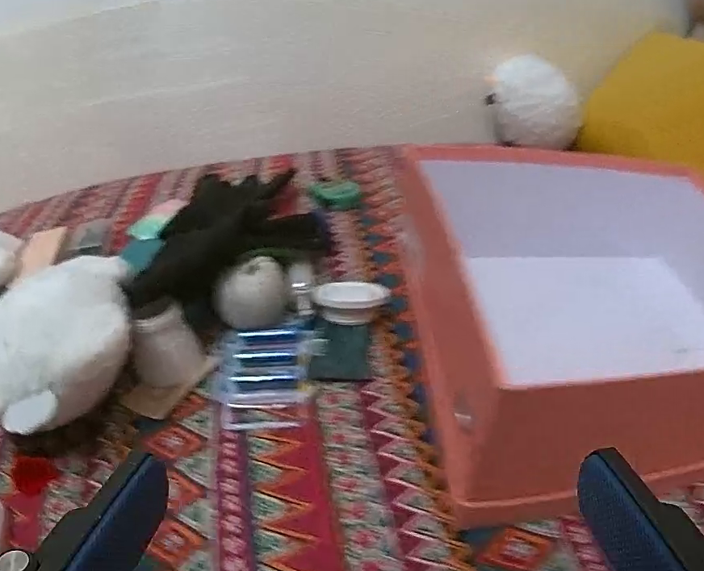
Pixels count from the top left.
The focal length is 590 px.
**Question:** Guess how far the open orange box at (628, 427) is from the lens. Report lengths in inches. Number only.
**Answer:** 9.5

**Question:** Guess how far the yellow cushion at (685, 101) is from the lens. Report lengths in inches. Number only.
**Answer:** 26.6

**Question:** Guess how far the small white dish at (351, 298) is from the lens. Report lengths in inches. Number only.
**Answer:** 17.0

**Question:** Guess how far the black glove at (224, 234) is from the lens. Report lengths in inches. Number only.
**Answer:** 17.3

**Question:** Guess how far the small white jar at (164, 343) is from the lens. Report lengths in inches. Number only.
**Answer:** 14.7

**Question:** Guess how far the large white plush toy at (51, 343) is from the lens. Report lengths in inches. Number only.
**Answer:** 12.1

